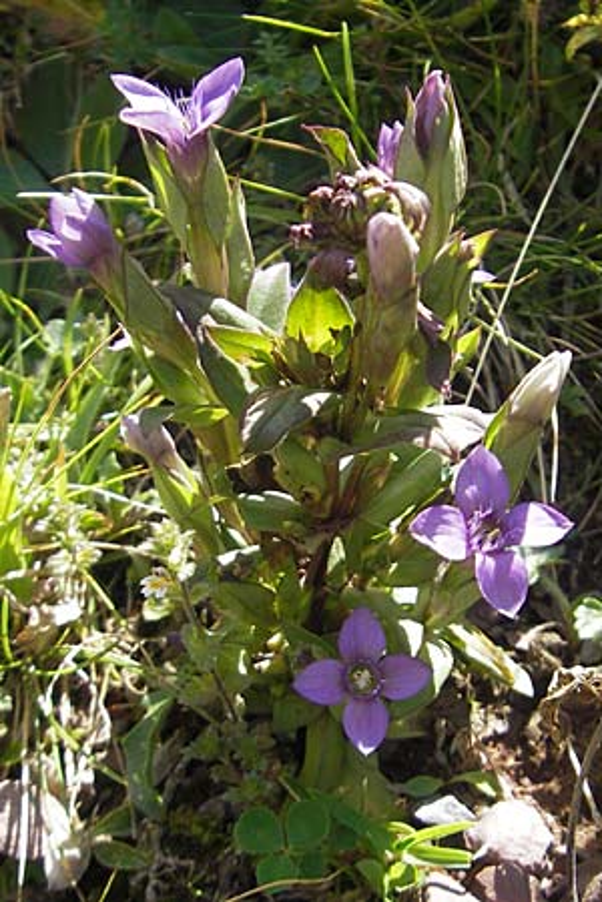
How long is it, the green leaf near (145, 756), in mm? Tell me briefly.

Around 24 mm long.

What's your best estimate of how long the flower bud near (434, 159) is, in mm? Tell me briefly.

It comes to about 34 mm.

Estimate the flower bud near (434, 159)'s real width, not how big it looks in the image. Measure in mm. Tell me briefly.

Best guess: 12 mm.

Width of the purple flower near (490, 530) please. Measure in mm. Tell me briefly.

Something like 24 mm.

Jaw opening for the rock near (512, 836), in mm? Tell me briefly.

About 16 mm, judging by the image.

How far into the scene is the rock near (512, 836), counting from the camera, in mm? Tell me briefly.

The rock near (512, 836) sits about 407 mm away.

